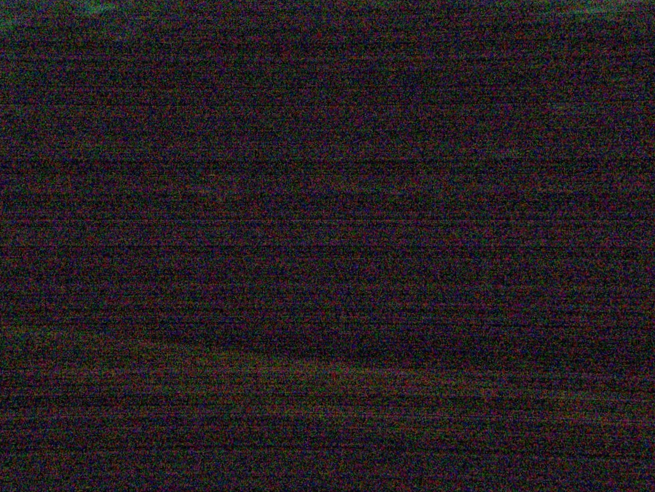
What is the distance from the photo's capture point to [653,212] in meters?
5.11

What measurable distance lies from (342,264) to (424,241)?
2.37 feet

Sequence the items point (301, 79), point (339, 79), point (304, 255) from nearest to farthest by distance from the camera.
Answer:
point (339, 79) < point (301, 79) < point (304, 255)

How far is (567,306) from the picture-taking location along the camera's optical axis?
5.42 meters

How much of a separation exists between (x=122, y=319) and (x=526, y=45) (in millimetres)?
4638

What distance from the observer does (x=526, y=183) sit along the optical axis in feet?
17.6

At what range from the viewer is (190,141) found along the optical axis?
6608mm

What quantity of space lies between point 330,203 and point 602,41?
255cm

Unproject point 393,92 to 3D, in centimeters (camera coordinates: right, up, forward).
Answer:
(47, 109, 452)

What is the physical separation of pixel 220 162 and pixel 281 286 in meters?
1.96

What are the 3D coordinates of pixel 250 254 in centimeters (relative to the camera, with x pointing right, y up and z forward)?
(-80, -8, 617)

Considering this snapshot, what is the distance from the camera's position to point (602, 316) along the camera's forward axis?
4983mm

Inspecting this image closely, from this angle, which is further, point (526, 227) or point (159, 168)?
point (159, 168)

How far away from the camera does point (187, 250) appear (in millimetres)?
6127

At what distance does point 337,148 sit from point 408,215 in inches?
32.4

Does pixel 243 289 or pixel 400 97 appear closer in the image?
pixel 400 97

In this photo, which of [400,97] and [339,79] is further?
[400,97]

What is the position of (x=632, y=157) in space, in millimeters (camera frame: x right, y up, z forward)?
(2315, 665, 5000)

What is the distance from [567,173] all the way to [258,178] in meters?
2.95

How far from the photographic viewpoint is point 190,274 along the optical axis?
21.4ft

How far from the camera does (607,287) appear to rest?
5.04 metres

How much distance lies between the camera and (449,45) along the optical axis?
442cm

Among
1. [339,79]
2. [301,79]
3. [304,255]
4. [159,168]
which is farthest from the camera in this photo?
[159,168]
